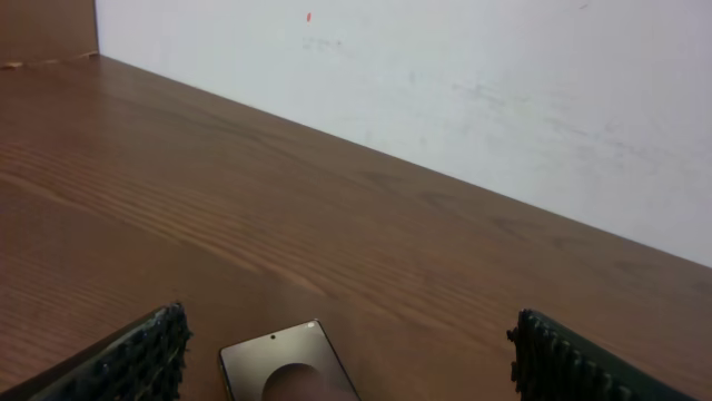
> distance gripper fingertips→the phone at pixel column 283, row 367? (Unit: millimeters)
~173 millimetres
